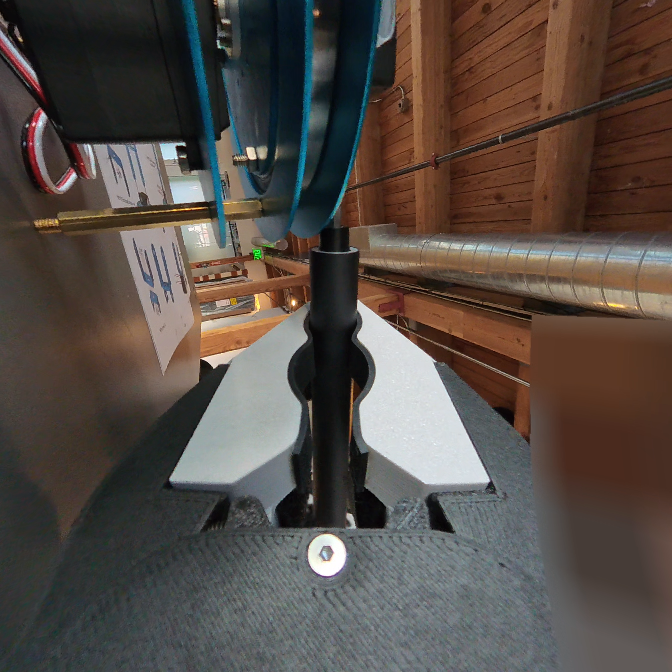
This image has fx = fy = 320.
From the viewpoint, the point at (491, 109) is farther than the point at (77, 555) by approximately 236.3 cm.
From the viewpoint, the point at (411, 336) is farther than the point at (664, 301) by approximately 213.6 cm.
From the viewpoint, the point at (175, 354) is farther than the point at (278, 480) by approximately 18.6 cm.
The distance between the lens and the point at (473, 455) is 6.9 cm.
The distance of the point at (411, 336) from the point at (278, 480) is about 336.2 cm.
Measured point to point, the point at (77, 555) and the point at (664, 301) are 171.8 cm apart.
